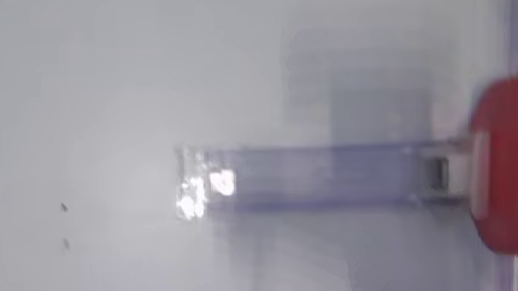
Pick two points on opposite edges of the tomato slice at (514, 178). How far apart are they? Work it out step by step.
Physical span ≈ 7.7 cm
Edge pixels: (514, 75), (514, 254)
Span in pixels = 254 − 75 = 179 px
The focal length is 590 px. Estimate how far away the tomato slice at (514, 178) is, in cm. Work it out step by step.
Depth = focal length × physical span ÷ span in pixels = 590 × 7.7 ÷ 179 = 25.4 cm
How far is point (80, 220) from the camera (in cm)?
32.2
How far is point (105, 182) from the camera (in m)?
0.319
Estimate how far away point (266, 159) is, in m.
0.313
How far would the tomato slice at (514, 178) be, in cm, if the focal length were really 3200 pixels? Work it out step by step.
Depth = focal length × physical span ÷ span in pixels = 3200 × 7.7 ÷ 179 = 137.7 cm
